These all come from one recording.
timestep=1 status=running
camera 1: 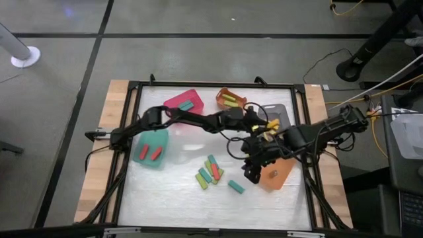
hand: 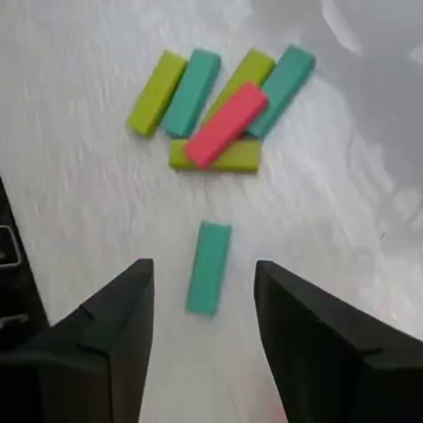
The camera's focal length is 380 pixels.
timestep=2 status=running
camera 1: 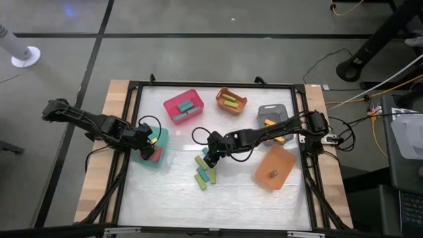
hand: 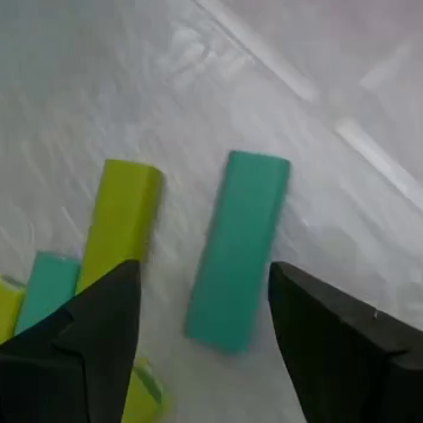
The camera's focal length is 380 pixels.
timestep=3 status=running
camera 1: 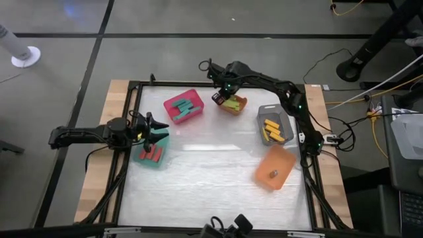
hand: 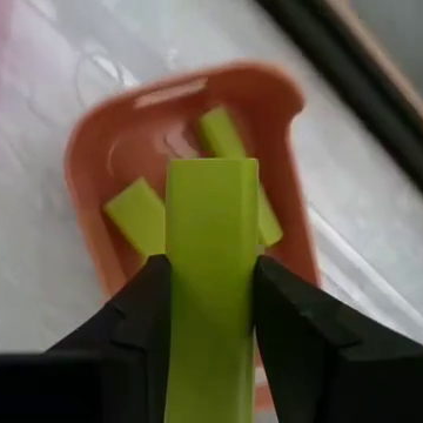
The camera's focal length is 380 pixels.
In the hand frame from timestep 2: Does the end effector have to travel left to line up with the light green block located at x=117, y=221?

Yes.

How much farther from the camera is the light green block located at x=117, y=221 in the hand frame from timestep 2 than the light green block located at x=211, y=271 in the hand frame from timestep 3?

69 mm.

